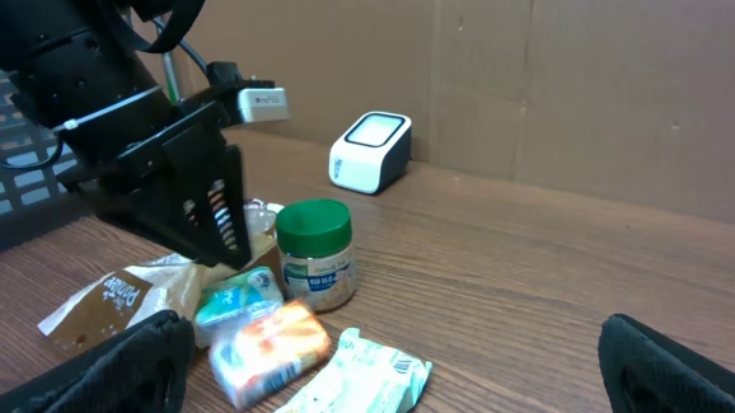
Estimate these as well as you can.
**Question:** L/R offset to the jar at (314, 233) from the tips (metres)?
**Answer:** left 0.074 metres

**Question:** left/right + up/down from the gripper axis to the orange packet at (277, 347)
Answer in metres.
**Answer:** left 0.093 metres, down 0.165 metres

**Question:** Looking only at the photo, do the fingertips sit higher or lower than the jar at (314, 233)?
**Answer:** lower

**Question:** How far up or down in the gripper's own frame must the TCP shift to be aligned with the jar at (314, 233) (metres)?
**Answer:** down 0.108 metres

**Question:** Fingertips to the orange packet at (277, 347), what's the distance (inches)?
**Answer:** 9.6 inches

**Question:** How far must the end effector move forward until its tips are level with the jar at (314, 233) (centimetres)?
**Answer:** 21.9 centimetres

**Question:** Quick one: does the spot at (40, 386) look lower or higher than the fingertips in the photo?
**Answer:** lower

